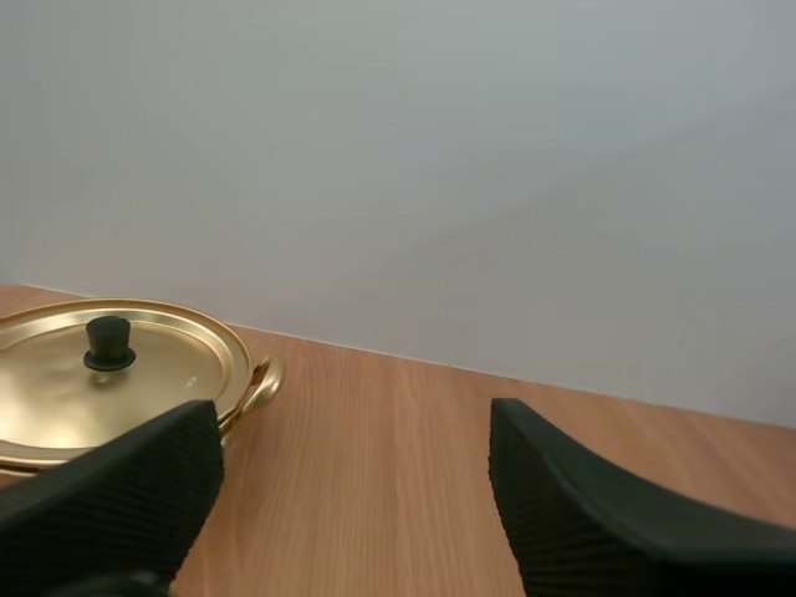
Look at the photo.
**Question:** If you measured the black knob at (110,345) with a tape, what would you get along its longest side?
**Answer:** 3.0 cm

